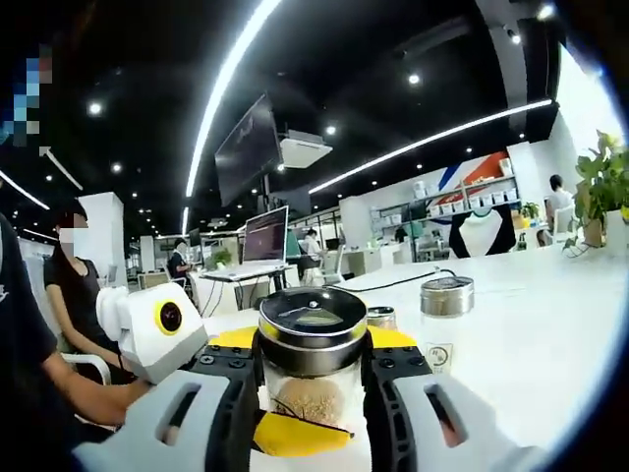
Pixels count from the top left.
### how far away is pixel [199, 97] from the camera in this shot
Report lengths in meters.
~1.98 metres

### From the camera, how far is pixel [271, 376] in meters?
~0.09 metres

### If I'm looking through this camera, how far away is pixel [334, 157] in meters?
~4.38 metres

### Pick the nearer of pixel [245, 313] and pixel [313, 318].
pixel [313, 318]

### What is the distance between the camera and pixel [297, 103] in meters?
~2.61 metres

### Please verify whether the lens is less than 2 metres from pixel [472, 168]. Reply YES or NO.
NO

### Between pixel [313, 318] and pixel [297, 103], what's the distance in meters?
~3.21 metres

